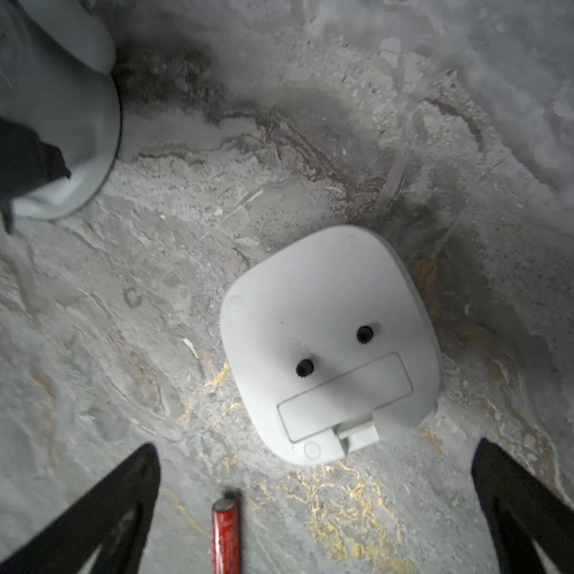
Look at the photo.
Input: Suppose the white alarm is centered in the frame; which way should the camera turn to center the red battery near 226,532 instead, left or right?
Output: Left.
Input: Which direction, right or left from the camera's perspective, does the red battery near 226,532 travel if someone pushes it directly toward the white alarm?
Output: Right.
